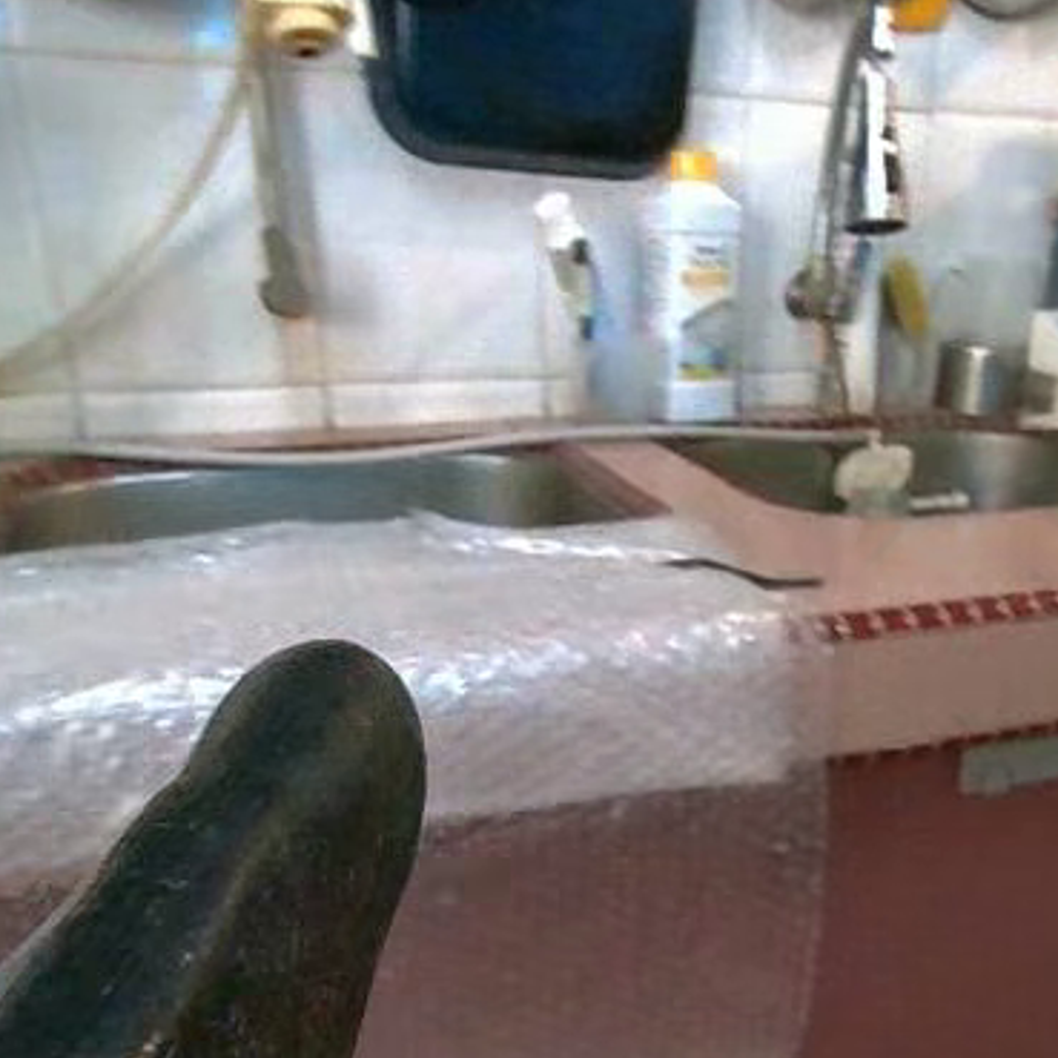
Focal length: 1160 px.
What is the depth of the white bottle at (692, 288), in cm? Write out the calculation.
Physical span ≈ 22.3 cm
Edge pixels: (692, 150), (692, 420)
Apparent span = 420 - 150 = 270 px
Depth = focal length × physical span / apparent span = 1160 × 22.3 / 270 = 95.8 cm
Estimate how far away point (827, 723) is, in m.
0.582
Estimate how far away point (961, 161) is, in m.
1.122
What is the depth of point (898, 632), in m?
0.584
